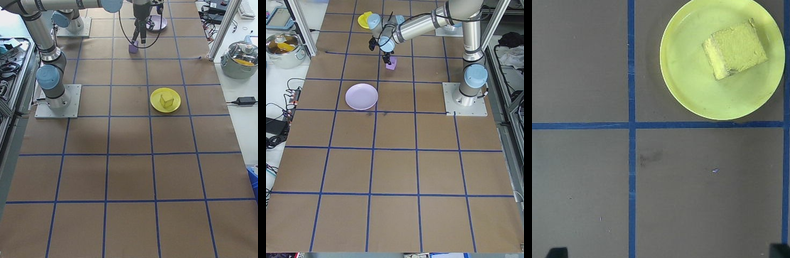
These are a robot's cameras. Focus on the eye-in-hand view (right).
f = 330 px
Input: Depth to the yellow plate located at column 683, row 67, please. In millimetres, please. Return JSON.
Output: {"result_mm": 488}
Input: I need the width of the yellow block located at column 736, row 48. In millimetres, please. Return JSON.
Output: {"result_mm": 74}
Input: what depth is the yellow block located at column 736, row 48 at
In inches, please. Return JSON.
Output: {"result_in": 16.9}
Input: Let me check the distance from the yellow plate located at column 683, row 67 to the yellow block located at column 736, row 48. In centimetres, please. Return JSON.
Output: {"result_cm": 8.6}
